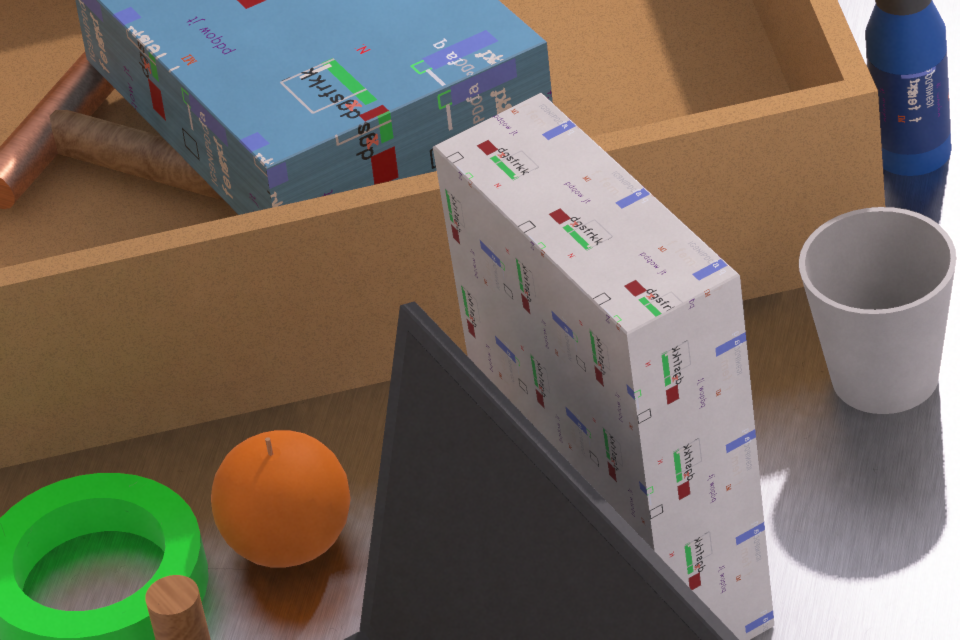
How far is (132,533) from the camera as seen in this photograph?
1.966 metres

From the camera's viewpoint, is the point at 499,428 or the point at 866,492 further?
the point at 866,492

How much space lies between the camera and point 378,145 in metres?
2.040

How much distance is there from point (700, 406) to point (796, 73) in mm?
409

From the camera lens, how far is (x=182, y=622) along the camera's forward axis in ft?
6.015

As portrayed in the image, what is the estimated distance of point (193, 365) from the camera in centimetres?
199.1

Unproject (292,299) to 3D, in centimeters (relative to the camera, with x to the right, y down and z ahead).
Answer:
(-9.4, -1.0, 197.5)

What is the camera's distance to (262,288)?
77.42 inches

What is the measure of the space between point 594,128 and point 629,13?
99mm

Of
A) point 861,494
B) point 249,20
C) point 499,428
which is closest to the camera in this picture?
point 499,428

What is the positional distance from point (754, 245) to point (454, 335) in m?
0.160

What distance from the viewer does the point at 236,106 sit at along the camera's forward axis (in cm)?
204.7

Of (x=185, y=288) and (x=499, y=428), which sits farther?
(x=185, y=288)

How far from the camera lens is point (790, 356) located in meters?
2.003

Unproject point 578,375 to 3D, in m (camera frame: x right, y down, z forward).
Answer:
(0.044, 0.025, 1.771)

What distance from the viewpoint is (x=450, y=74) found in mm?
2051

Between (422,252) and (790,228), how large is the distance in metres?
0.192
